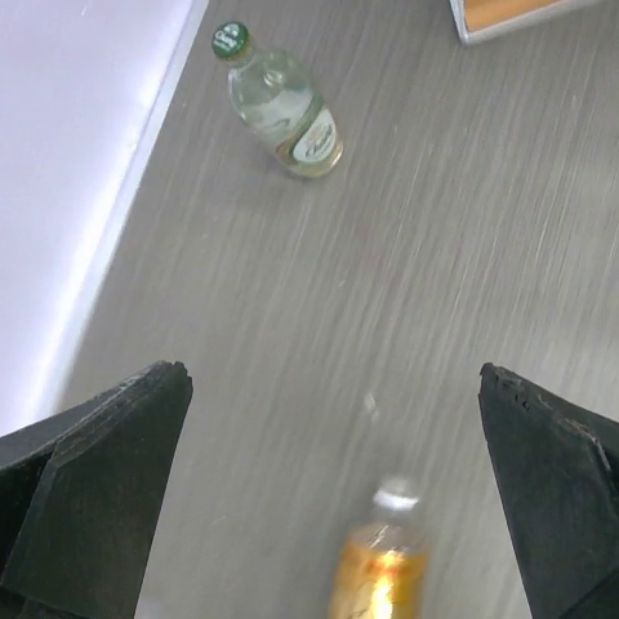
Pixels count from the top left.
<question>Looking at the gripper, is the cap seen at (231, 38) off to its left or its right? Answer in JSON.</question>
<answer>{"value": "left"}</answer>
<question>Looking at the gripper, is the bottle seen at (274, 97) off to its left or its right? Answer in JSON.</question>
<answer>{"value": "left"}</answer>
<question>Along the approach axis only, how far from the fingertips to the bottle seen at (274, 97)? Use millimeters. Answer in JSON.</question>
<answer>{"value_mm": 283}</answer>
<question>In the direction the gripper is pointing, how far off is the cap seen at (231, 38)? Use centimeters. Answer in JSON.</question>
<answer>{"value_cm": 27.1}</answer>
